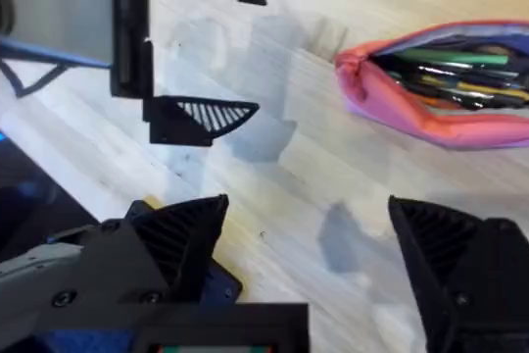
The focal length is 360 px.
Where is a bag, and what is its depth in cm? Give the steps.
Pixel: (488, 127)
Edges: (468, 21), (475, 148)
Size in pixels = sqrt((475 - 468)^2 + (148 - 21)^2) = 127 px
Real size: about 11.0 cm
Distance from the camera = focal length * real size / size in pixels = 360 * 11.0 / 127 = 31.2 cm
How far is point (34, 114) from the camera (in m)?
0.588
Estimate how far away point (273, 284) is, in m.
0.434
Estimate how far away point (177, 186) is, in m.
0.489
